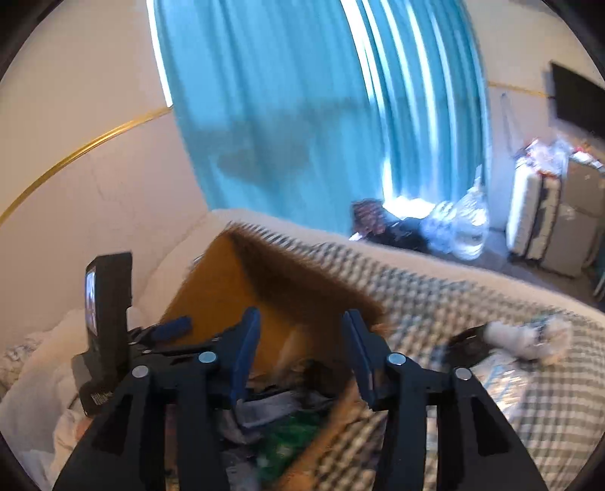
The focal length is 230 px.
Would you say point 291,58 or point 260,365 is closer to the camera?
point 260,365

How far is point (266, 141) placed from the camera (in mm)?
902

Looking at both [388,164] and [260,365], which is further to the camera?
[388,164]

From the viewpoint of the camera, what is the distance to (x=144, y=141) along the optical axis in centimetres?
53.4

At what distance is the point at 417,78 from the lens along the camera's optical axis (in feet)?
3.930

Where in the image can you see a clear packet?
(502, 381)

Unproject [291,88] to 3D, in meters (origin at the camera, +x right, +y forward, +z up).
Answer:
(-0.058, 0.910, 0.778)

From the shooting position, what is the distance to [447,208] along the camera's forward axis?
1.415 m

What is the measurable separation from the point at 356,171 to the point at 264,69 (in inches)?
37.26

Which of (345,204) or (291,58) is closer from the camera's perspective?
(291,58)

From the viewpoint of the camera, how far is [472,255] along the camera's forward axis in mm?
1194

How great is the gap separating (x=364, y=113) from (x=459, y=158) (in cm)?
80.2

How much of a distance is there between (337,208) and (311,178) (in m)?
0.313

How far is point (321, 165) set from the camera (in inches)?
47.52

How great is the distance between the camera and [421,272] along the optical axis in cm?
36.6

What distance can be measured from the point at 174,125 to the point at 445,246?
1564mm

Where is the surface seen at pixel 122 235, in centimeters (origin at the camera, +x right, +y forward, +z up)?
(-55.3, 55.1, 5.0)

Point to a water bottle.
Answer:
(464, 223)

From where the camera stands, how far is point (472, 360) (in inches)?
8.39
